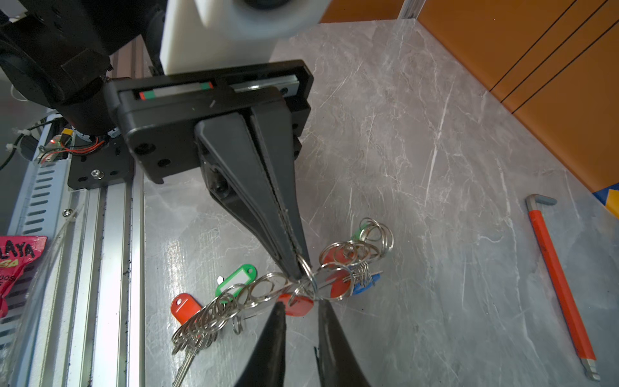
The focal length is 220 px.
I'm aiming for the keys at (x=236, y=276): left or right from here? In the photo, the keys at (x=236, y=276) is found to the left of the gripper.
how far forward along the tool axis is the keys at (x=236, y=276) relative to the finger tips The remaining forward travel before the fingers are even with the keys at (x=236, y=276) is 4.7in.
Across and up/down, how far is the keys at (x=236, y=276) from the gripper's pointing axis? The sideways and vertical offset from the gripper's axis to the keys at (x=236, y=276) is 2.9in left and 4.4in down.
